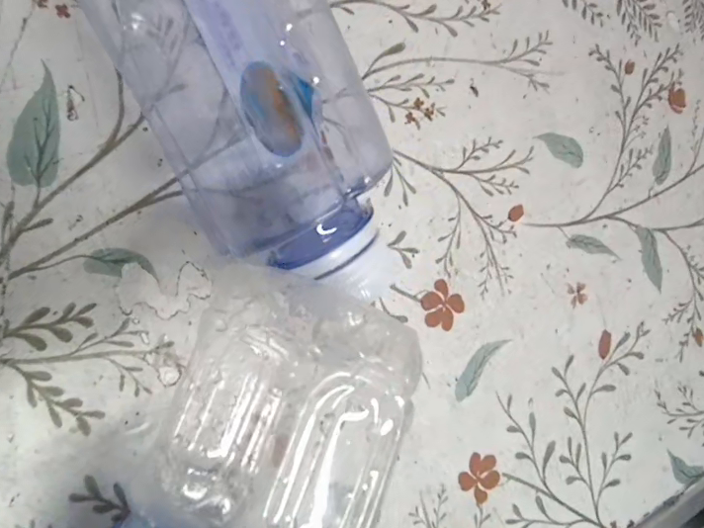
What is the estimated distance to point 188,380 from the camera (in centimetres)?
19.6

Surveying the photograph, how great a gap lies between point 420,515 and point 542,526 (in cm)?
6.0

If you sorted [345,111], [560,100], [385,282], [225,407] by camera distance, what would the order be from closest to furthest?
[345,111] < [225,407] < [385,282] < [560,100]

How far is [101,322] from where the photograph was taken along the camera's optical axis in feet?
0.593

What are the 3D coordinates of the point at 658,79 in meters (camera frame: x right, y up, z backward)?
(0.126, 0.074, -0.309)

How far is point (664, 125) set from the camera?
0.312 meters

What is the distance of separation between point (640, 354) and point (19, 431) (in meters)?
0.250

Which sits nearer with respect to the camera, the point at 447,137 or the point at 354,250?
the point at 354,250

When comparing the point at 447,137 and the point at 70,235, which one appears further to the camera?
the point at 447,137

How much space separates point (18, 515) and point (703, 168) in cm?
30.8

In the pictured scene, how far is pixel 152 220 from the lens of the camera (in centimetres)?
18.8

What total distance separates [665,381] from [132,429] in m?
0.235

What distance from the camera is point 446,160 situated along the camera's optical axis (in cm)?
24.8

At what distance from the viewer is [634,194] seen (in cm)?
30.2

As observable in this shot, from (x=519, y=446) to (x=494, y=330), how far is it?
4.4cm

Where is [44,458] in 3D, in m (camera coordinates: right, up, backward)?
(-0.086, -0.051, -0.174)

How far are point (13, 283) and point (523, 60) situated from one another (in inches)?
7.86

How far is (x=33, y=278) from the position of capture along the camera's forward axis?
0.558 feet

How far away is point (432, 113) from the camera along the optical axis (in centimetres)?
24.3

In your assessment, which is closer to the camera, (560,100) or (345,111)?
(345,111)

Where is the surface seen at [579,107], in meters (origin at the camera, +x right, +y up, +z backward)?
(0.087, 0.059, -0.284)

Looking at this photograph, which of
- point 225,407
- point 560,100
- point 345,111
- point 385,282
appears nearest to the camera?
point 345,111

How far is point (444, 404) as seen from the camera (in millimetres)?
251
